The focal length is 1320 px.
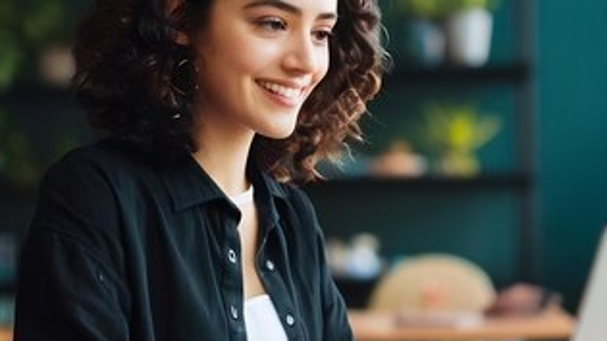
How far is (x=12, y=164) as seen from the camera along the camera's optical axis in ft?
20.3

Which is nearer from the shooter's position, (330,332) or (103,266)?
(103,266)

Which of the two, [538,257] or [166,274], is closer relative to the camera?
[166,274]

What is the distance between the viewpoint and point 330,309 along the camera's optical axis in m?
1.89

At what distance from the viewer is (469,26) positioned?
586cm

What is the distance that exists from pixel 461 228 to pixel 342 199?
582 mm

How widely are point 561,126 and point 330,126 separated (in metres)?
4.36

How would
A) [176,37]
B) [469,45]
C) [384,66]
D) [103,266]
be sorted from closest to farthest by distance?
[103,266] < [176,37] < [384,66] < [469,45]

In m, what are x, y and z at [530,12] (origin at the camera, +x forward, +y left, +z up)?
(6.06, -1.05, 0.73)

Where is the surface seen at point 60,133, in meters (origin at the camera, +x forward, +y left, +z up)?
(6.32, 1.17, 0.18)

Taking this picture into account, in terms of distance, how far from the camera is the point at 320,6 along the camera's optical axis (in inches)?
66.4

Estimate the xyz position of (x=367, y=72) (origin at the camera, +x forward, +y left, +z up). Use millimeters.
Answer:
(2001, -97, 149)

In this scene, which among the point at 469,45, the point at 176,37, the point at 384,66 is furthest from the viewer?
the point at 469,45

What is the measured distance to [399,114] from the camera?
621 cm

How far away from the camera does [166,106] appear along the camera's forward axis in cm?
169

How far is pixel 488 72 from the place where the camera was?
5.90 meters

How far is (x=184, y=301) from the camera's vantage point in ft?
5.17

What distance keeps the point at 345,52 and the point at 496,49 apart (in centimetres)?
439

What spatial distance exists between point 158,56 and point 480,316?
3428 mm

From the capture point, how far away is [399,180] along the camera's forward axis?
19.3ft

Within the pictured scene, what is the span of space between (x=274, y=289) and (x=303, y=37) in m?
0.33

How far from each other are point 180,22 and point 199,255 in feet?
1.08

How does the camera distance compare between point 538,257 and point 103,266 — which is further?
point 538,257
